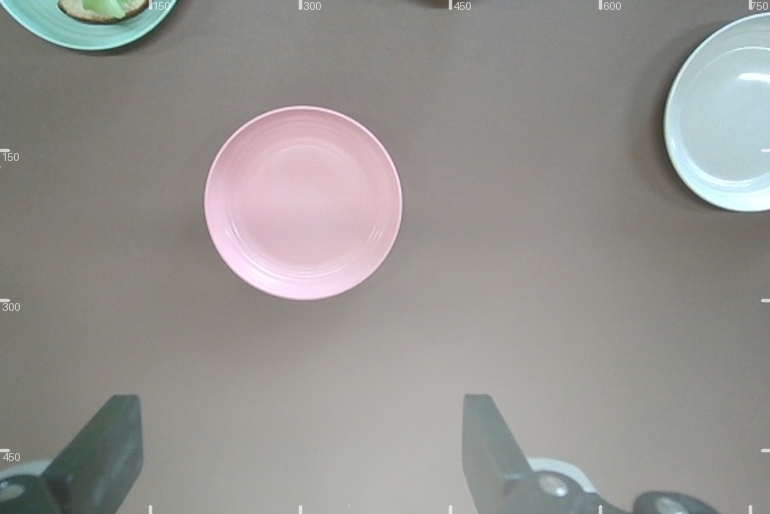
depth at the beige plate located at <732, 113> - 0.556 m
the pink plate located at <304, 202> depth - 0.571 m
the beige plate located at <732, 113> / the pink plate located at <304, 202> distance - 0.450 m
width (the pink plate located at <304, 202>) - 0.198 m
